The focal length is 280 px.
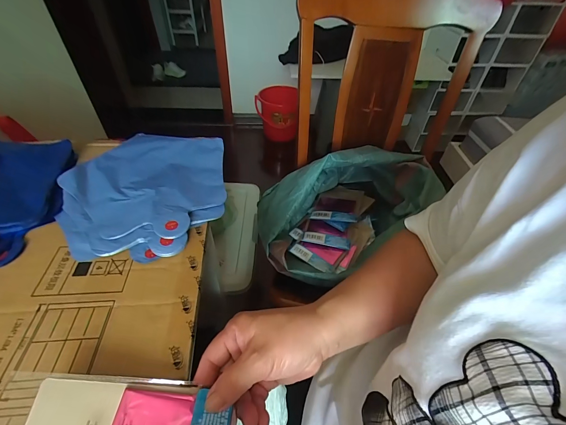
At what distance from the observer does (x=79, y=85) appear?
103.1 cm

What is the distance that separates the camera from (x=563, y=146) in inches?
6.27

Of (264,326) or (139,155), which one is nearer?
(264,326)

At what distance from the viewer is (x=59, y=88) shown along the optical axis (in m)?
1.012

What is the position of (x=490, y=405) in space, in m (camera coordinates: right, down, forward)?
(0.098, 0.091, 0.131)

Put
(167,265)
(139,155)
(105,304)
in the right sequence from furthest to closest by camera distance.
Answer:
(139,155) > (167,265) > (105,304)

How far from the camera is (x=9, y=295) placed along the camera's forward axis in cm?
29.0

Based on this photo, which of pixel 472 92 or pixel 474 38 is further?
pixel 472 92

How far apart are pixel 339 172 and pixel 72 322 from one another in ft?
2.259

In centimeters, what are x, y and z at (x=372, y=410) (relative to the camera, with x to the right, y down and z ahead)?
(7.8, 17.2, 24.2)

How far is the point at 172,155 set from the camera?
0.468 metres

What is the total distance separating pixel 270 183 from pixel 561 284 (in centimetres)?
213.1

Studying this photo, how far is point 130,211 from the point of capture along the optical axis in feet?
1.211

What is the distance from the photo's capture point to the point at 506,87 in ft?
6.841

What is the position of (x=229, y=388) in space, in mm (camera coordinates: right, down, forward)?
(-42, 136, 214)

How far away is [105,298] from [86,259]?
0.062m

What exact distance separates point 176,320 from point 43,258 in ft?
0.610

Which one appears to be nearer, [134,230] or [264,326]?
[264,326]

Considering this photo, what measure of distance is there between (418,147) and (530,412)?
89.79 inches

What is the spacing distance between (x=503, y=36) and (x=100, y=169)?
2.601 m

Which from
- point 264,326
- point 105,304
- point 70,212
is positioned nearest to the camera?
point 264,326

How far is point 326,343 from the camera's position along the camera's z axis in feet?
0.787

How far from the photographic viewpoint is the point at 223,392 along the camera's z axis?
0.215 metres
